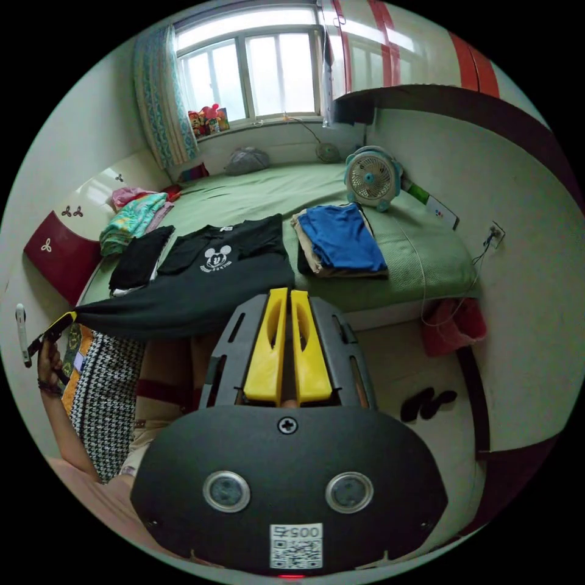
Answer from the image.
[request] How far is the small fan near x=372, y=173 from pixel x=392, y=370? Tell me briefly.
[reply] Straight line: 108.3 centimeters.
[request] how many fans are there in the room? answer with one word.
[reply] one
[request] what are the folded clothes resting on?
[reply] they're on a bed with a light green cover.
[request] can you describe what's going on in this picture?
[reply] a gripper with yellow fingers is in front of a bed where a black mickey mouse top is laid out, with piles of folded clothes on either side. someone's arm is at the left, near the end of the top's sleeve. behind the bed there's a bright window with a patterned curtain, and a pair of dark slippers sits on the floor to the right.
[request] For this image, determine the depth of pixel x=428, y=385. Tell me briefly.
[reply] I'd estimate 76.6 centimeters.
